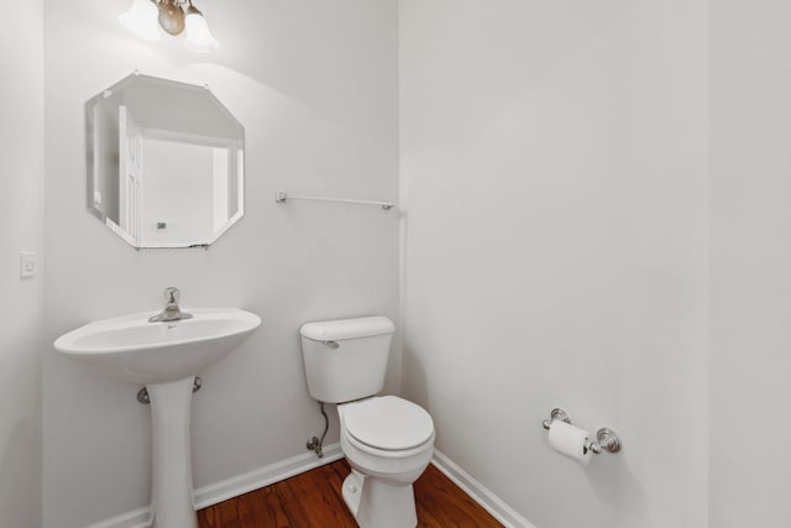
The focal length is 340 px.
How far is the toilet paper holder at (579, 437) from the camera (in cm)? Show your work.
Opposite edges: (542, 421), (619, 452)
True size ~ 24.5 cm
Size in the image = sqrt((619 - 542)**2 + (452 - 421)**2) = 83 px
Depth = focal length * true size / size in the image = 340 * 24.5 / 83 = 100.4 cm
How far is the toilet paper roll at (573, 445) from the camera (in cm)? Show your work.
Opposite edges: (547, 434), (592, 452)
True size ~ 14.8 cm
Size in the image = sqrt((592 - 547)**2 + (452 - 434)**2) = 48 px
Depth = focal length * true size / size in the image = 340 * 14.8 / 48 = 104.8 cm
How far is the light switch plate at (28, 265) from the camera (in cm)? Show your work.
Opposite edges: (28, 251), (28, 278)
True size ~ 8.4 cm
Size in the image = 278 - 251 = 27 px
Depth = focal length * true size / size in the image = 340 * 8.4 / 27 = 105.8 cm
